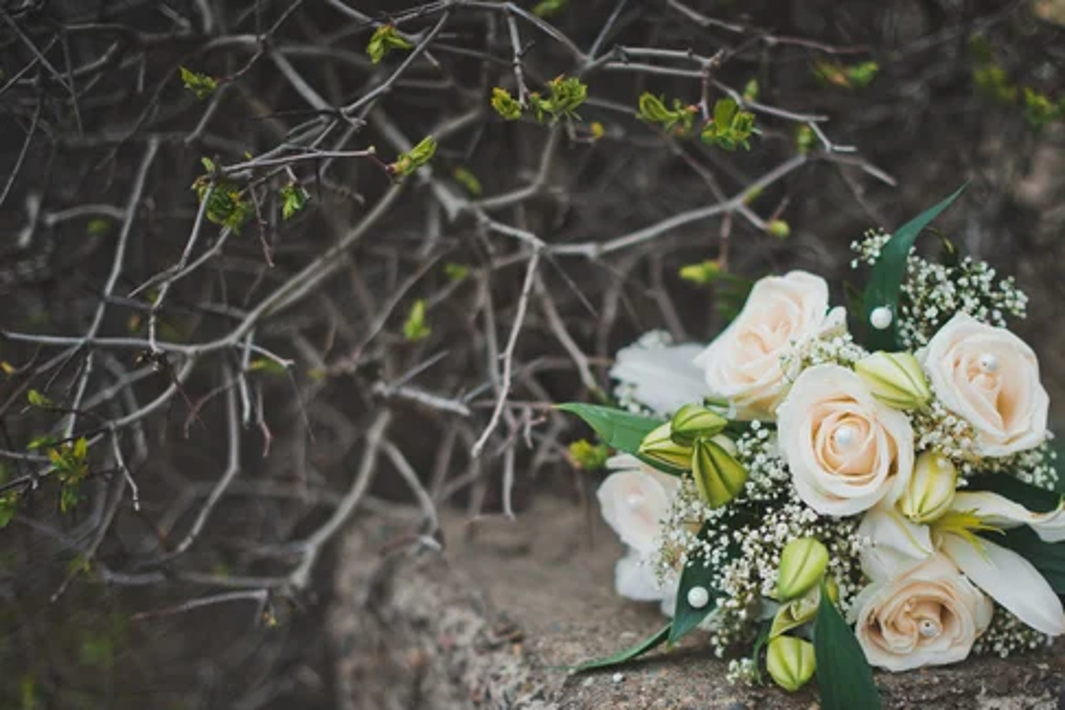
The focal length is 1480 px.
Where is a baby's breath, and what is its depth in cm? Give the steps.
Pixel: (945, 292)
Endpoints: (853, 264), (1026, 312)
Apparent size = sqrt((1026 - 853)^2 + (312 - 264)^2) = 180 px
Physical size ≈ 8.9 cm
Depth = focal length * physical size / apparent size = 1480 * 8.9 / 180 = 73.2 cm
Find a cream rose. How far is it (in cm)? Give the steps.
Pixel: (842, 443)
Endpoints: (803, 373), (879, 502)
Apparent size = sqrt((879 - 803)^2 + (502 - 373)^2) = 150 px
Physical size ≈ 6.7 cm
Depth = focal length * physical size / apparent size = 1480 * 6.7 / 150 = 66.1 cm
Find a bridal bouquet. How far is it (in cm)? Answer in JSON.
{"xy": [860, 491], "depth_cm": 65.4}
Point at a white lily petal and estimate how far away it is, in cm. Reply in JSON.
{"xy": [1009, 581], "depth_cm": 67.6}
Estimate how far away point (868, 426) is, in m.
0.66
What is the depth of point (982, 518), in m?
0.68
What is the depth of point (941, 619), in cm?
69.5
